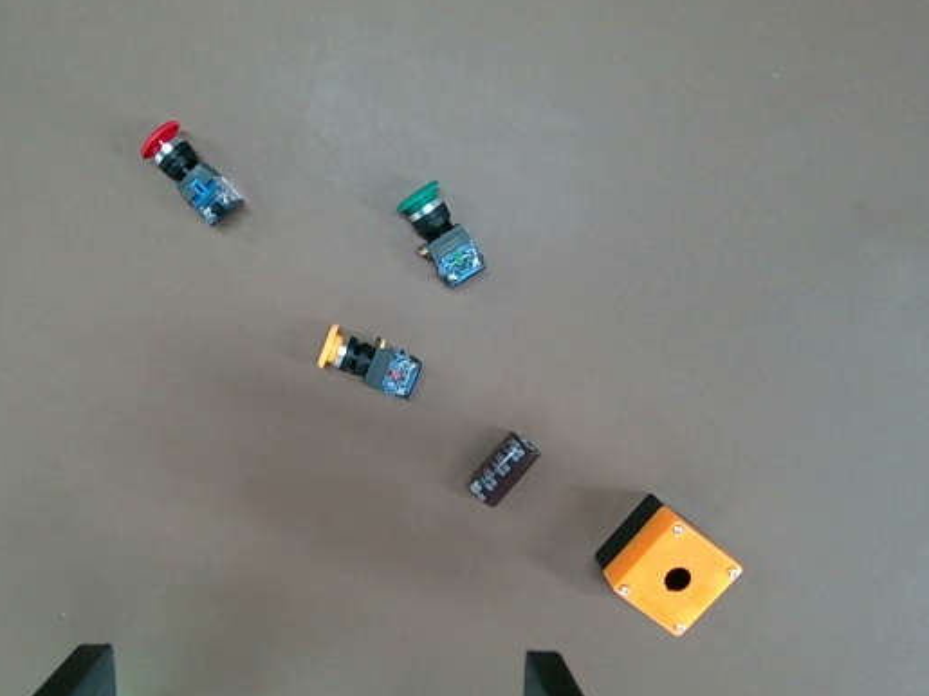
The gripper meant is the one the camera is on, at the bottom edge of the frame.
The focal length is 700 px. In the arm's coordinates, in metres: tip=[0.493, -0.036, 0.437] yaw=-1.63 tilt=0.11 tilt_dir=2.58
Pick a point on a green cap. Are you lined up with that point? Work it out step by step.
Green cap: pixel (426, 193)
Spot straight below the gripper: (380, 380)
Error right in the image ≈ 0.039 m
Error up in the image ≈ 0.145 m
Image right, in the arm's axes = (cos(yaw), sin(yaw)) = (cos(-1.63), sin(-1.63)) = (-0.059, -0.998)
Image up, in the arm's axes = (-sin(yaw), cos(yaw)) = (0.998, -0.059)
Move = error right · image right + error up · image up = 0.039 · (-0.059, -0.998) + 0.145 · (0.998, -0.059) = (0.142, -0.047) m
Goal = tip + move = (0.493, -0.036) + (0.142, -0.047) = (0.635, -0.083) m
Length of the move = √(0.142² + (-0.047)²) = 0.150 m
Lined up (within 0.02 m)? 0.150 ≥ 0.02, so no
